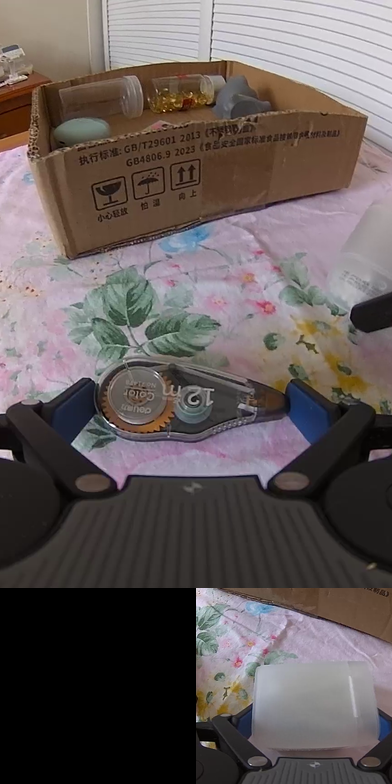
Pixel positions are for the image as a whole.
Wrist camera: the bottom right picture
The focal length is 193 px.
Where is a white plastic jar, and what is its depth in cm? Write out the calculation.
Pixel: (315, 706)
Edges: (252, 709), (376, 702)
Size in pixels = sqrt((376 - 252)^2 + (709 - 702)^2) = 124 px
True size ≈ 7.8 cm
Depth = focal length * true size / size in pixels = 193 * 7.8 / 124 = 12.1 cm
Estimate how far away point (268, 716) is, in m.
0.11
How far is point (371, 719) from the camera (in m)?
0.11
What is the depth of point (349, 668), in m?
0.13
